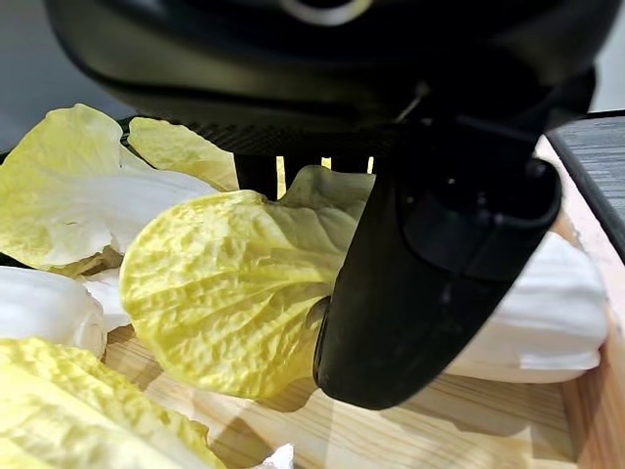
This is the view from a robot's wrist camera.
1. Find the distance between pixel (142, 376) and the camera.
~15.7 centimeters
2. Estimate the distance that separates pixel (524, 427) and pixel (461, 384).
~2.7 centimeters
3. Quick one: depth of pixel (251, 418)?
~13.9 centimeters
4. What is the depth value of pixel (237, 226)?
~8.7 centimeters
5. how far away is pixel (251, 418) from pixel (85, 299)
~9.3 centimeters
